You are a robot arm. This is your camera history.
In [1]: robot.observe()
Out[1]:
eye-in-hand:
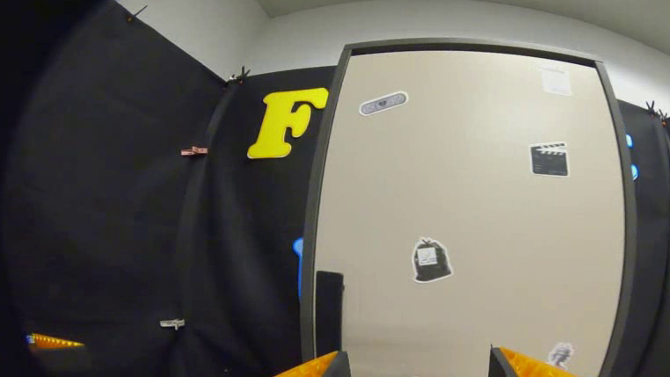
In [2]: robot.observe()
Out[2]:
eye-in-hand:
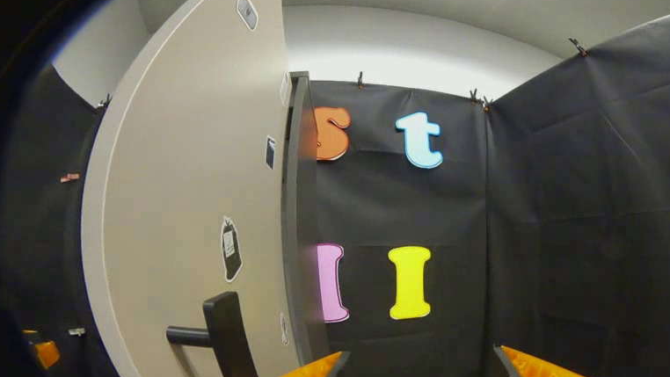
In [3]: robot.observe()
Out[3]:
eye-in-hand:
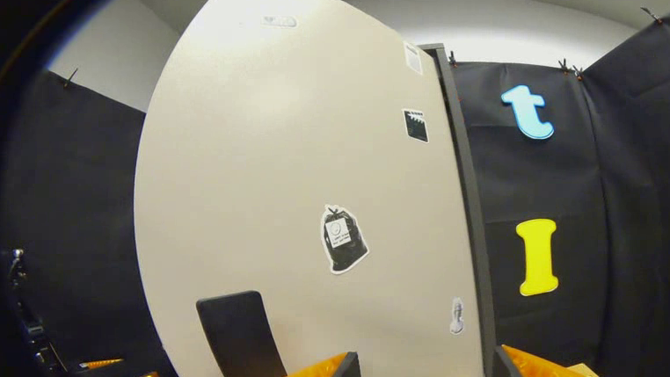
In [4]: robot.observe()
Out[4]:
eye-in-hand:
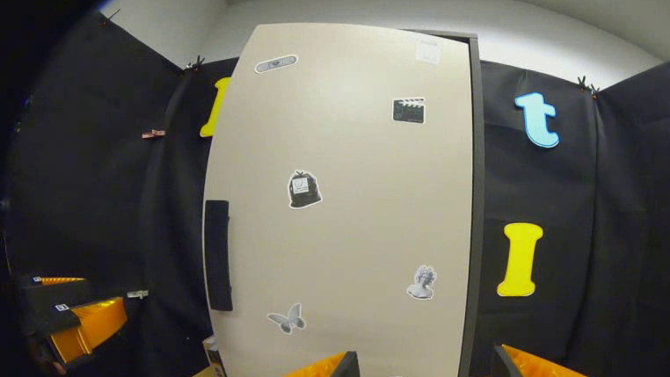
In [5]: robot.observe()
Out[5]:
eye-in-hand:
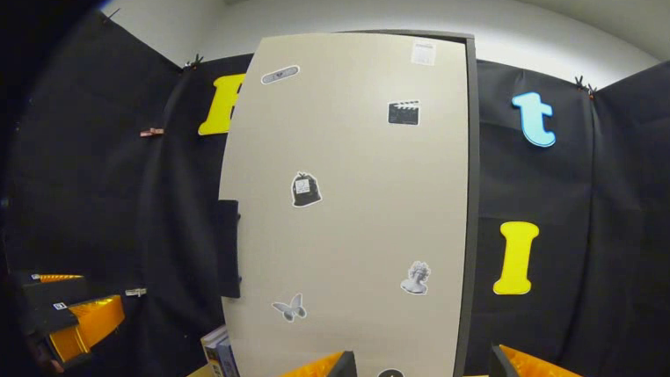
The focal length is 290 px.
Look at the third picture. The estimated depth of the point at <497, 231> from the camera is 784 millimeters.
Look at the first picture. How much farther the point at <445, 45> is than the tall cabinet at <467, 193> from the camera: 47 millimeters.
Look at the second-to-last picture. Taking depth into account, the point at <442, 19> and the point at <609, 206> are 1234 millimeters apart.
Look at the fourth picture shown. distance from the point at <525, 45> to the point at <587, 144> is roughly 657 millimeters
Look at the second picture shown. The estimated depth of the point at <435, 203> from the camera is 977 millimeters.
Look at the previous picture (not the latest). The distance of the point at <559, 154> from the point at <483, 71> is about 476 millimeters.
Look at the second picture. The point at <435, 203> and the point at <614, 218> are 627 millimeters apart.
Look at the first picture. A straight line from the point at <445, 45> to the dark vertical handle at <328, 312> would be 365 millimeters long.
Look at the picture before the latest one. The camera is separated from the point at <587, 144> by 769 millimeters.
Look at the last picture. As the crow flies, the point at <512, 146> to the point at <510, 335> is 808 millimeters.
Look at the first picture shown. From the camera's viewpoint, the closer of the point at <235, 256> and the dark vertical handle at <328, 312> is the dark vertical handle at <328, 312>.
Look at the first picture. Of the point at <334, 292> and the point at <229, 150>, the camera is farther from the point at <229, 150>.
